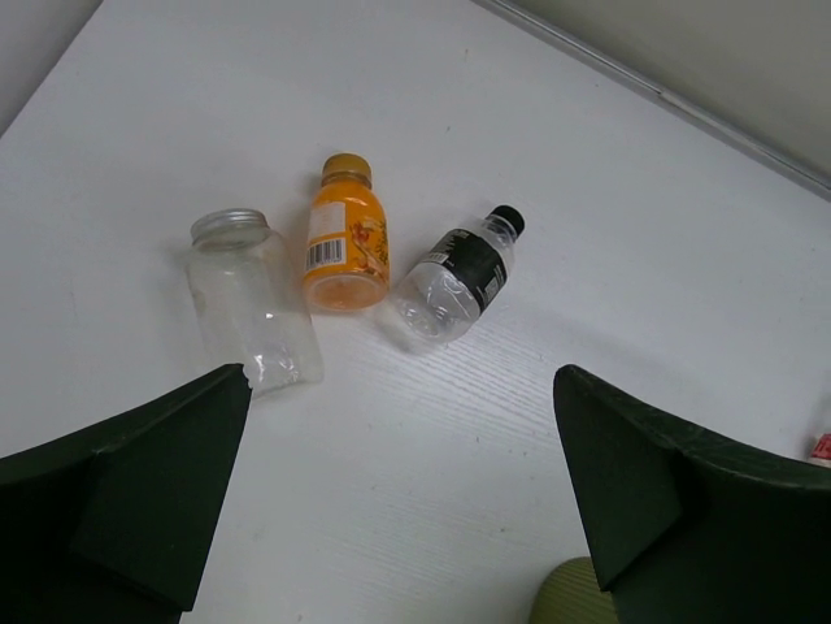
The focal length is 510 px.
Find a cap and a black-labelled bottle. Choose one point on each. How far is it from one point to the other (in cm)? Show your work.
Cap: at (342, 163), depth ≈ 39.9 cm
Black-labelled bottle: at (451, 286), depth ≈ 37.5 cm
Offset across the image ≈ 12.9 cm
Depth offset = 39.9 - 37.5 = 2.4 cm
Distance = sqrt(offset across the image^2 + depth offset^2) = sqrt(12.9^2 + 2.4^2) = 13.1 cm
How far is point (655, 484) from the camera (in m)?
0.086
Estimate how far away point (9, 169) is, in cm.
36.2
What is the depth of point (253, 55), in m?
0.436
